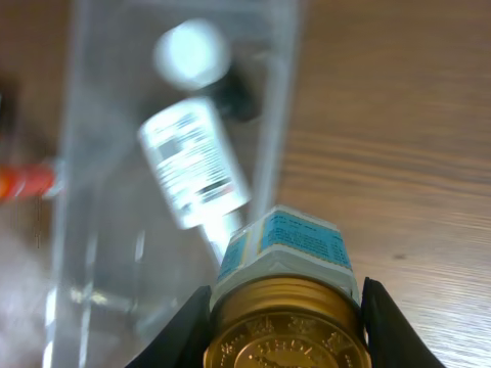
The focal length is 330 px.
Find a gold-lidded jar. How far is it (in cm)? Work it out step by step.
Pixel: (287, 323)
Endpoints: (213, 322), (360, 322)
Size in the image = 360 - 213 = 147 px
Real size: about 3.1 cm
Depth = focal length * real size / size in the image = 330 * 3.1 / 147 = 7.0 cm
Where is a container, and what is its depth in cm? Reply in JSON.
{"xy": [133, 264], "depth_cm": 31.7}
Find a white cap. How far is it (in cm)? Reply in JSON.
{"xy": [192, 56], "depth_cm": 17.6}
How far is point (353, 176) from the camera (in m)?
0.280
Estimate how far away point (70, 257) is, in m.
0.327
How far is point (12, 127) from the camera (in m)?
0.326
